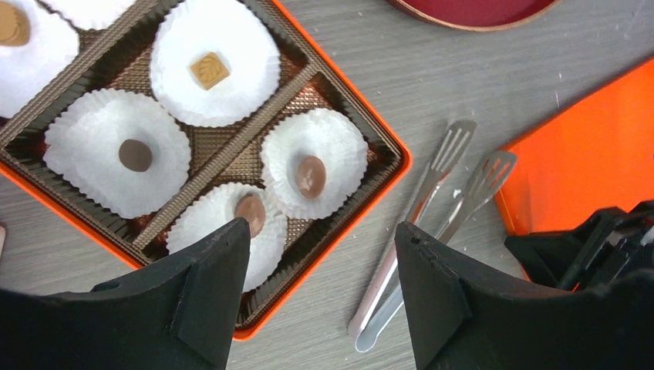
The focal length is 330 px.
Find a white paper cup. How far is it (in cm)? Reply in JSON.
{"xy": [112, 116], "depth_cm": 24.1}
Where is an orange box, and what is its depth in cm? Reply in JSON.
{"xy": [109, 65], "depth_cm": 23.0}
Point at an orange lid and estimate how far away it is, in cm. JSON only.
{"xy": [584, 169], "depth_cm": 37.9}
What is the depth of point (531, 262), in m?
0.33
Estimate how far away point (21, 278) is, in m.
0.26
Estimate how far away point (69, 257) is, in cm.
26.7
